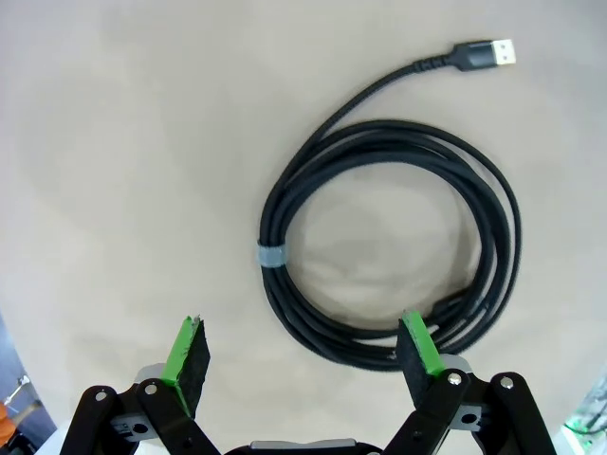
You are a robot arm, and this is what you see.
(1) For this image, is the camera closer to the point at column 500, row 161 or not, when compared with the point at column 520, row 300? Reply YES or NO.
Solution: YES.
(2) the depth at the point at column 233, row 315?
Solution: 210 millimetres.
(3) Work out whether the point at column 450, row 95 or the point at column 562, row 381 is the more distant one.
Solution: The point at column 562, row 381.
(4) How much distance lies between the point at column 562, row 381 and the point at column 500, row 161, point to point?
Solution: 217 millimetres.
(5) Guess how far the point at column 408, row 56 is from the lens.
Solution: 146 millimetres.
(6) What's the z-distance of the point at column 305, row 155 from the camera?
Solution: 162 millimetres.
